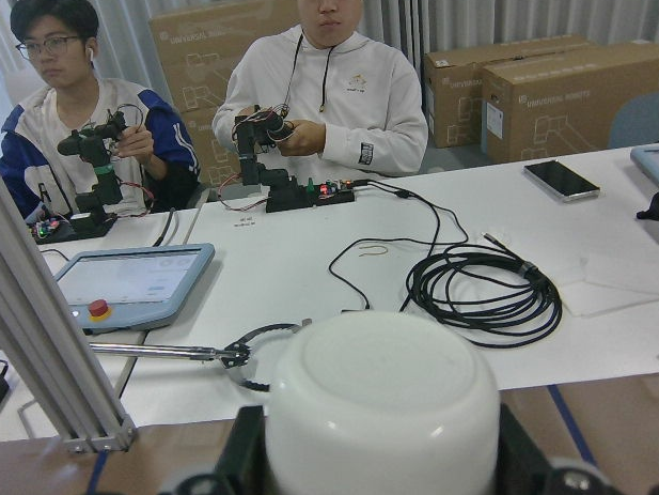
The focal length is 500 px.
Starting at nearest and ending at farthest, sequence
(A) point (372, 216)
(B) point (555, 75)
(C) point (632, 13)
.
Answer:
(A) point (372, 216) < (B) point (555, 75) < (C) point (632, 13)

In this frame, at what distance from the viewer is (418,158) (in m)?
1.368

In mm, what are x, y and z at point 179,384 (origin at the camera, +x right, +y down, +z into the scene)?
(-210, 192, 699)

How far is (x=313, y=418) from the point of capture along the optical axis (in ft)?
0.351

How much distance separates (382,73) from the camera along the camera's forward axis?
4.374 feet

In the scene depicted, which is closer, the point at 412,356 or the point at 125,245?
the point at 412,356

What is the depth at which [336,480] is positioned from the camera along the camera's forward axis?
4.13 inches

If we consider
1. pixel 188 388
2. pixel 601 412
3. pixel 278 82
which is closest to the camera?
pixel 601 412

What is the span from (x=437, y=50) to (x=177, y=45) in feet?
5.047

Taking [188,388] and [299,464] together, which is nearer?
[299,464]

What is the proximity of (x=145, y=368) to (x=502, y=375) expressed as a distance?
0.503m

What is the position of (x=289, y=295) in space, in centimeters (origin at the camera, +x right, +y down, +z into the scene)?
(-6.6, 8.1, 83.6)

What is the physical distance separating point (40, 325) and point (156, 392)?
0.291 m

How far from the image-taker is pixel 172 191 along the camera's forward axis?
53.83 inches

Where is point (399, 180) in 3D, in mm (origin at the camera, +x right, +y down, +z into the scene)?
(160, -153, 1129)

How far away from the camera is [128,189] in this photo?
3.978 ft

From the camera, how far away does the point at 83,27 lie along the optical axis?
125.7 cm

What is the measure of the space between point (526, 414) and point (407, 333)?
0.435 meters

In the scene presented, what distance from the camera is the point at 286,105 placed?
1326mm

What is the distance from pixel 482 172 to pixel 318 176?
412mm

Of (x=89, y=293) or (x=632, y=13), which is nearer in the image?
(x=89, y=293)

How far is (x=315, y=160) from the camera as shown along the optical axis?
127.8cm

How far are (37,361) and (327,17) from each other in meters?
1.062
